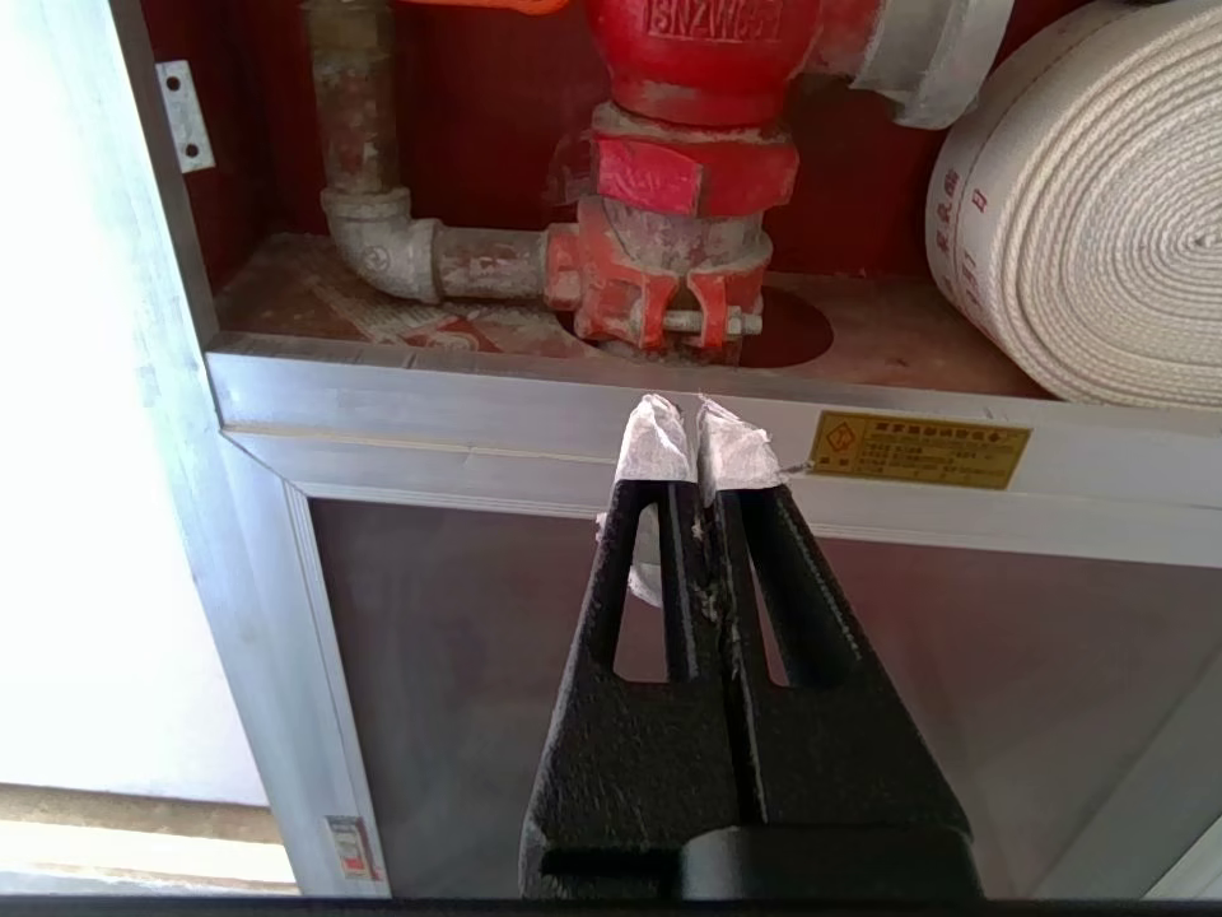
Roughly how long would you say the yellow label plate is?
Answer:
around 9.5 cm
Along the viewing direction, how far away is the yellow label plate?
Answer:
around 37.2 cm
